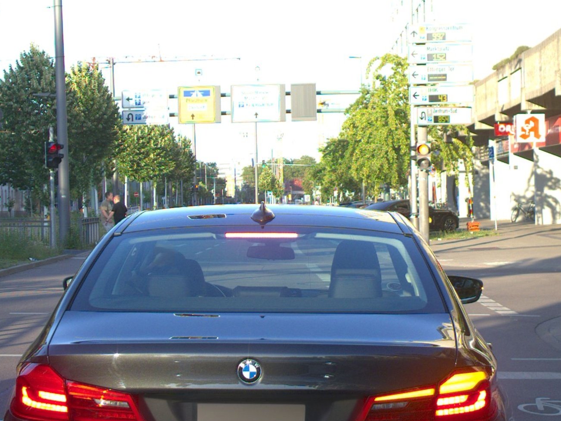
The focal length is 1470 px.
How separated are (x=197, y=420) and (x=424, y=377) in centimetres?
71

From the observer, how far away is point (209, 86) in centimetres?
7512

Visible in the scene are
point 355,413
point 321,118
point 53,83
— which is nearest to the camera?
point 355,413

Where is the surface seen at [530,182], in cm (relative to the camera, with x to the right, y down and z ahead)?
(1180, -131, 6988)

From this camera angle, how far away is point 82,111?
51518mm

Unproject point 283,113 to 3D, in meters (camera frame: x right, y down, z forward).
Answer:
(0.17, -4.89, 75.01)

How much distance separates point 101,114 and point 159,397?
58162mm

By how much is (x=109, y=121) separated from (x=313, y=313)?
5721cm

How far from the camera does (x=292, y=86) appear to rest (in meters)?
75.0

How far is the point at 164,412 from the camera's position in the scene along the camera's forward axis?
14.9 ft

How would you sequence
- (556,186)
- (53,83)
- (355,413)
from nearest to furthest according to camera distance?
(355,413) → (53,83) → (556,186)

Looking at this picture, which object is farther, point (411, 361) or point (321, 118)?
point (321, 118)

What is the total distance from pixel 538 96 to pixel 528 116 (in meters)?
7.26

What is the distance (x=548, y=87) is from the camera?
53.3 m

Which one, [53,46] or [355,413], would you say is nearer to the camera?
[355,413]

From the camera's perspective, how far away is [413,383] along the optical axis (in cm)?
452

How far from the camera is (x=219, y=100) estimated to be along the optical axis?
7508cm

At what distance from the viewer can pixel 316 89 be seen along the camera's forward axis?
7493 centimetres

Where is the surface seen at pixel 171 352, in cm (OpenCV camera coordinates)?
(-33, 43, 446)

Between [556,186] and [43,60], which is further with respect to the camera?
[556,186]

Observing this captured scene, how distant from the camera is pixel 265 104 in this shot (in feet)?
246

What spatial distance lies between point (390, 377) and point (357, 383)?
104 millimetres

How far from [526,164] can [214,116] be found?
52.7 ft
